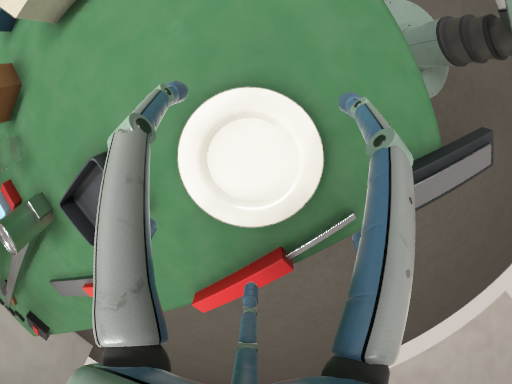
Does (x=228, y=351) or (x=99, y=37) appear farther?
(x=228, y=351)

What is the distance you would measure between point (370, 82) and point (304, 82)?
77 mm

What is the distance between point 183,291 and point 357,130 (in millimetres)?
363

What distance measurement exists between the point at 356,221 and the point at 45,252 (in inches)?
25.58

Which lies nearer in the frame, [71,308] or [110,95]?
[110,95]

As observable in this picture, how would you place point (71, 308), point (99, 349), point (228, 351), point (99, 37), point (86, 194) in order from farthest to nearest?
point (99, 349)
point (228, 351)
point (71, 308)
point (86, 194)
point (99, 37)

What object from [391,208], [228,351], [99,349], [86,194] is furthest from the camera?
[99,349]

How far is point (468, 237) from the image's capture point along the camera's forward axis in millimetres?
1249

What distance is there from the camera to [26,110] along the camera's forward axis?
209 mm

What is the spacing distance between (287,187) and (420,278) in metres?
1.951

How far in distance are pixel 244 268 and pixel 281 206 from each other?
0.118 m

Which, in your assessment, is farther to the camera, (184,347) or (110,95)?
(184,347)

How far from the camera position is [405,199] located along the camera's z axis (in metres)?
0.049

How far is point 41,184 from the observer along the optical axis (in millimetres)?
266

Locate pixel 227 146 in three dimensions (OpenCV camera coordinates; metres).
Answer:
(-0.031, -0.049, 0.234)

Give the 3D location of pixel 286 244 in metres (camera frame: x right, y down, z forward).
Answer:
(0.041, 0.071, 0.293)

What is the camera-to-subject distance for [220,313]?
5.176ft

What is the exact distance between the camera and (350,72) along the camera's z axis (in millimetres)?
199

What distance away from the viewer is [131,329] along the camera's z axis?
3.1 cm

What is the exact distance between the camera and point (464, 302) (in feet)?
5.621

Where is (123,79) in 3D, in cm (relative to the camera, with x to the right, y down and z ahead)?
(-15.6, -13.3, 20.5)

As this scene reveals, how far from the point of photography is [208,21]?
0.592 ft

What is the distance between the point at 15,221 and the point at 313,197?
469 millimetres
